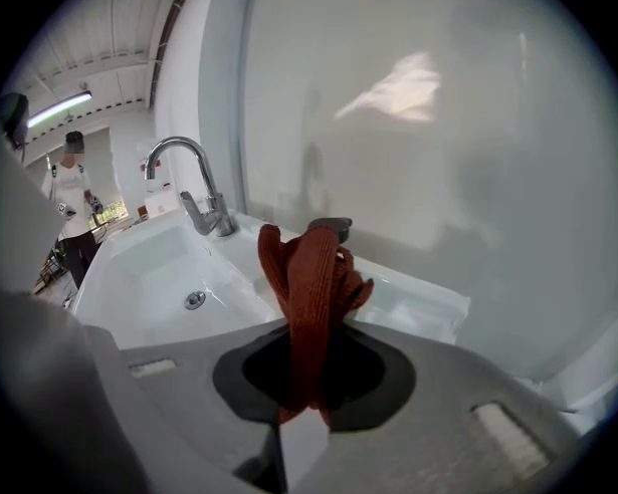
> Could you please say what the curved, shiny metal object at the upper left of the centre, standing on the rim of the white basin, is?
A chrome faucet
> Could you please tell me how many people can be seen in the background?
There is one person in the background.
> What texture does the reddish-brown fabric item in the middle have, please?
A ribbed, knitted texture
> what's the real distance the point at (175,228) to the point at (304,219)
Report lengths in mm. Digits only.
518
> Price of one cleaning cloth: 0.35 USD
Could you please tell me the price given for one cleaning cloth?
The price given for one cleaning cloth is 0.35 USD.
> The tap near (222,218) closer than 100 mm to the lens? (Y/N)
N
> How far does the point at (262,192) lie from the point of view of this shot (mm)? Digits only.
555
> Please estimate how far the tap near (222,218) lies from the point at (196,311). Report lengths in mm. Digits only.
260
